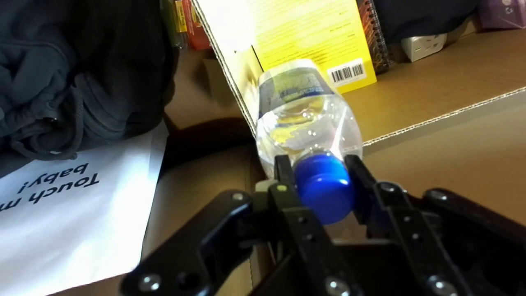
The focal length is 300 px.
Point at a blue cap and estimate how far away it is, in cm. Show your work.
Position in the image: (326, 189)
Edge pixels: (311, 156), (338, 221)
Size in the image = sqrt((338 - 311)^2 + (221 - 156)^2) = 70 px
Real size ≈ 3.6 cm
Depth = focal length * real size / size in the image = 300 * 3.6 / 70 = 15.4 cm
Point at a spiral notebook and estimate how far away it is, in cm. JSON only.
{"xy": [380, 56], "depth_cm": 43.6}
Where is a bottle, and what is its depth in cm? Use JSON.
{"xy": [307, 130], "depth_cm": 18.5}
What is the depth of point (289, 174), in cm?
14.7
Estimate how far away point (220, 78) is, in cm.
51.6
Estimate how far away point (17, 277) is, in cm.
24.6
